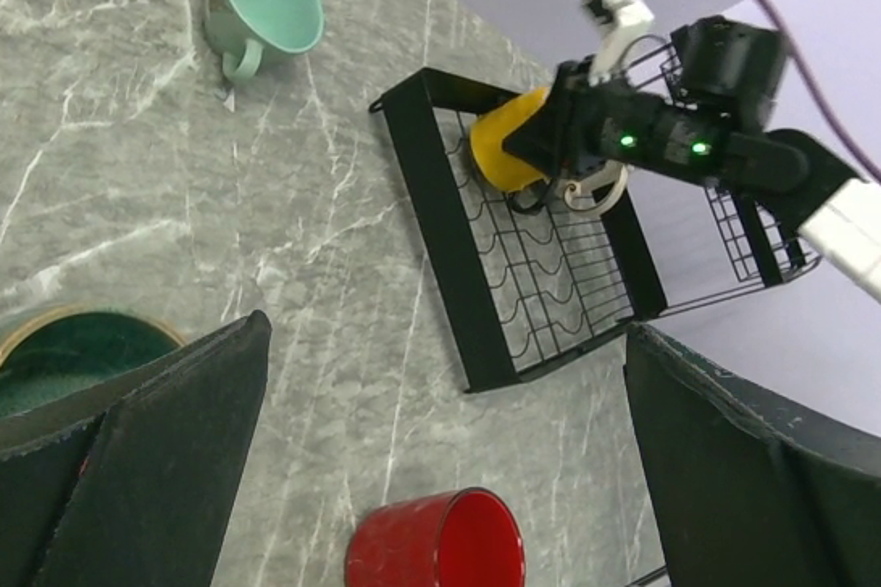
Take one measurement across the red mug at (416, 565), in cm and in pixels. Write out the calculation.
Real span ≈ 11.5 cm
Endpoints: (346, 565), (523, 565)
Span in pixels = 523 - 346 = 177 px
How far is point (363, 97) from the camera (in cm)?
58.8
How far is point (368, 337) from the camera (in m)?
0.49
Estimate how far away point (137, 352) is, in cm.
30.2
